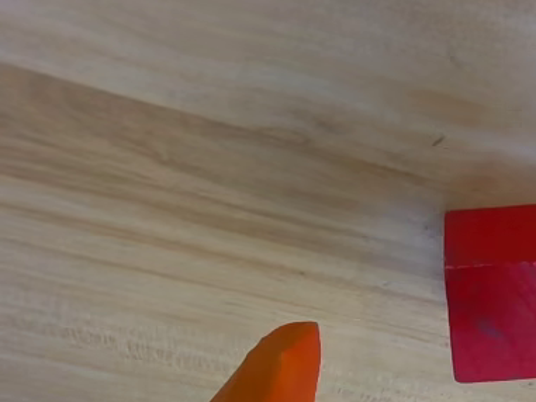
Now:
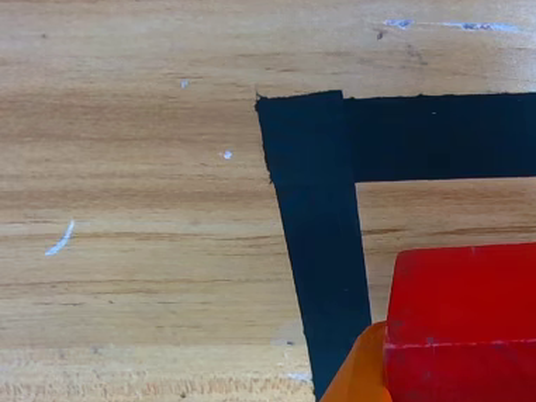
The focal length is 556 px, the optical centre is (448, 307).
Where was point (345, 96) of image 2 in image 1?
out of view
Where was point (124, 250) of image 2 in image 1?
out of view
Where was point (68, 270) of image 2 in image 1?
out of view
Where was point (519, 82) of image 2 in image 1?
out of view
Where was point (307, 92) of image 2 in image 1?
out of view
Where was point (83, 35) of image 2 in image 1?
out of view
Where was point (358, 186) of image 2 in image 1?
out of view
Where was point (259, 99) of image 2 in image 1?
out of view
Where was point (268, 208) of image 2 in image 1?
out of view
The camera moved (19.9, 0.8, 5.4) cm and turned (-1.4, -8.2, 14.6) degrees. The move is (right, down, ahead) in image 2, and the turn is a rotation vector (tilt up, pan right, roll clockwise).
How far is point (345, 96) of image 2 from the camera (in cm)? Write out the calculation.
Match in image 1: out of view, so can't triangulate
Depth by eye ≈ 12.5 cm
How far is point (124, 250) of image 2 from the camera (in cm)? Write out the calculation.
Match in image 1: out of view, so can't triangulate
Depth by eye ≈ 14.6 cm
